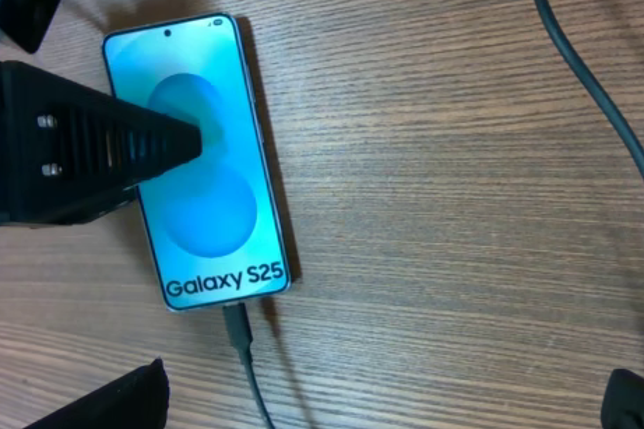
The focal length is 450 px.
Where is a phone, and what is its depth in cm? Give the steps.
Position in the image: (176, 66)
Edges: (166, 23), (231, 301)
Size in the image = sqrt((231 - 166)^2 + (301 - 23)^2) = 285 px
Actual size ≈ 14.6 cm
Depth = focal length * actual size / size in the image = 450 * 14.6 / 285 = 23.1 cm
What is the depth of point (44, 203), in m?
0.186
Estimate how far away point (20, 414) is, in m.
0.373
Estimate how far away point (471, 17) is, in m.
0.190
